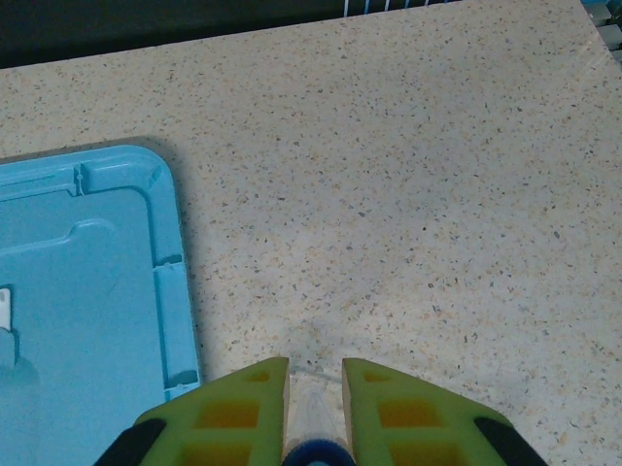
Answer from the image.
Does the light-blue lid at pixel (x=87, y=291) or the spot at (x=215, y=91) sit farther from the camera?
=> The spot at (x=215, y=91)
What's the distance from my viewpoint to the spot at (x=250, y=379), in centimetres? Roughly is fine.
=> 8 cm
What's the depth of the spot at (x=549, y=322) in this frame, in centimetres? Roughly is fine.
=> 24 cm
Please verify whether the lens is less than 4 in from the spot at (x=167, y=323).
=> No
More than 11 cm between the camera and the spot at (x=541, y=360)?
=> Yes
